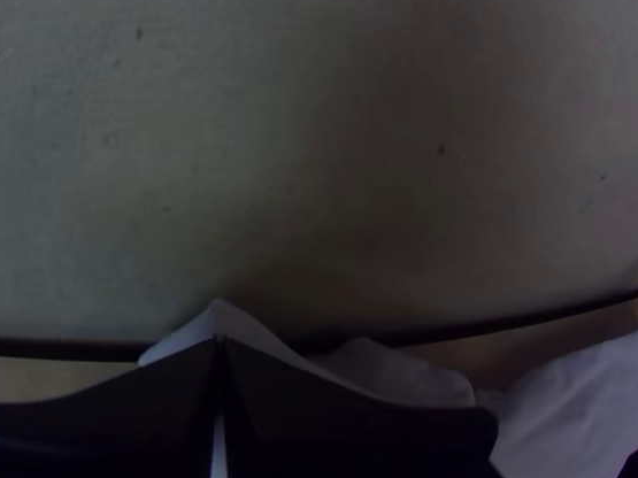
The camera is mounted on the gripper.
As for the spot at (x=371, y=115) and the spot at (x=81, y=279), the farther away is the spot at (x=81, y=279).
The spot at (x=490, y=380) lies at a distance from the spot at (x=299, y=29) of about 28cm.
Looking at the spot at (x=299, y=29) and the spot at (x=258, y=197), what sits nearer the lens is the spot at (x=299, y=29).
